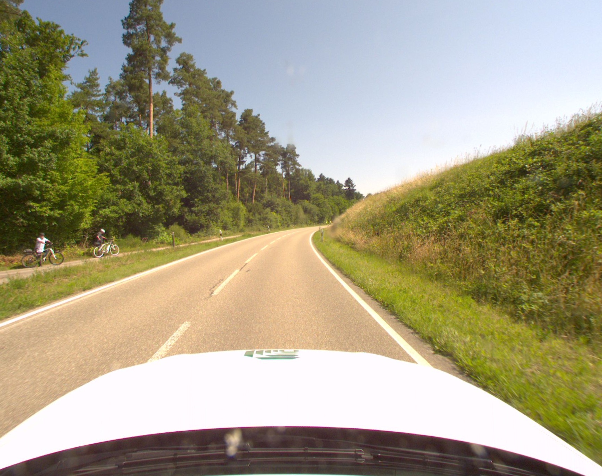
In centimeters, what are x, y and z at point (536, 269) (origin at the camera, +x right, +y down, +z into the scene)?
(419, 54, 661)

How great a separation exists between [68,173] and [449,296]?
78.8 ft

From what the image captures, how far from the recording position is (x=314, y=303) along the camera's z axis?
648 cm

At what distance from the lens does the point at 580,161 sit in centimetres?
894

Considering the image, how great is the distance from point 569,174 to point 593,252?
4.17 metres

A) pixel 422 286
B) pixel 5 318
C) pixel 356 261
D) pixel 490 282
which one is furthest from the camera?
pixel 356 261

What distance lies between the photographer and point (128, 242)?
83.6ft

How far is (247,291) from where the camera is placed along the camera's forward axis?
752cm

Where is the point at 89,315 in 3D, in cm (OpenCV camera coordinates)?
(-353, 127, 529)

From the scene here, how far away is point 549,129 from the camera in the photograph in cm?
1336

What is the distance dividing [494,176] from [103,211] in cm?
2333

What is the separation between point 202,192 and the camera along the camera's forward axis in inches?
1624

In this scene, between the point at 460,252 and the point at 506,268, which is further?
the point at 460,252

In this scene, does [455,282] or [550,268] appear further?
[455,282]

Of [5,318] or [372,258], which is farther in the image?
[372,258]

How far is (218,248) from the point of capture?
19.5 m

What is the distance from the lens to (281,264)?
40.4 feet

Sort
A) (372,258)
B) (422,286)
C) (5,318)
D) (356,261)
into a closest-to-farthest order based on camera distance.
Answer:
1. (5,318)
2. (422,286)
3. (356,261)
4. (372,258)

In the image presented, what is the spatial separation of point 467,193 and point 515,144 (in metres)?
2.64

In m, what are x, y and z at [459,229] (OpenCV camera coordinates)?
(4.64, -0.27, 10.61)

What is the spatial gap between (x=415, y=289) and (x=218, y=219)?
134ft

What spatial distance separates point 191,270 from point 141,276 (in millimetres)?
1629

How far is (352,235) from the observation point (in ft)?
69.8
